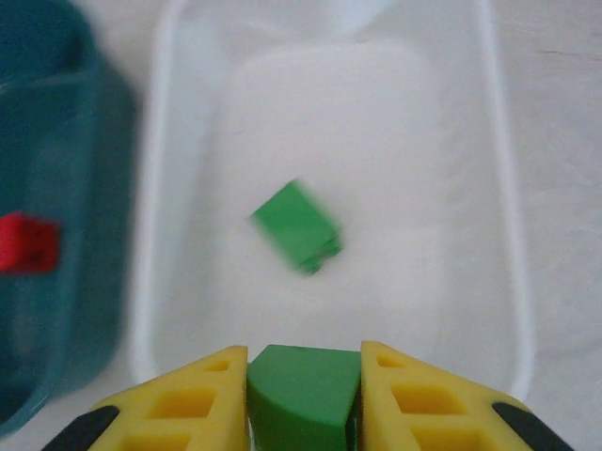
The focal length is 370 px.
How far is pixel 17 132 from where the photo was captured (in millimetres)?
270

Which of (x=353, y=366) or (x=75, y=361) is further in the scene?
(x=75, y=361)

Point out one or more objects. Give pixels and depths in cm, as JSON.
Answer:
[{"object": "teal bin", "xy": [66, 311], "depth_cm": 16.7}, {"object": "green brick", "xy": [303, 389], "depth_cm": 7.5}]

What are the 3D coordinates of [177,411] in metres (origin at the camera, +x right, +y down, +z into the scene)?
(-0.023, 0.036, 0.072)

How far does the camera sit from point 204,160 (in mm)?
226

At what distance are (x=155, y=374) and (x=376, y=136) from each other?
0.581 ft

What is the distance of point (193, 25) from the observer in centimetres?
19.9

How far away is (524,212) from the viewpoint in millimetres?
210

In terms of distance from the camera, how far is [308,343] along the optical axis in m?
0.211

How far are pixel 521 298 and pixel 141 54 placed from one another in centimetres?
28.8

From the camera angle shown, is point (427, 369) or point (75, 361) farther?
point (75, 361)

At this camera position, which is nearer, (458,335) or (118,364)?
(458,335)

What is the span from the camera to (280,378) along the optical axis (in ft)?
0.257

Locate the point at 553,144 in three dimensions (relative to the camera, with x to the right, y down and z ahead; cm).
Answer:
(15.2, -4.9, 21.6)

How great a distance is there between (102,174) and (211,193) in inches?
2.41

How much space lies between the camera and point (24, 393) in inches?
8.66

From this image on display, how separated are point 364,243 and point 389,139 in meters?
0.067

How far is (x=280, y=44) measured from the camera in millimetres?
236
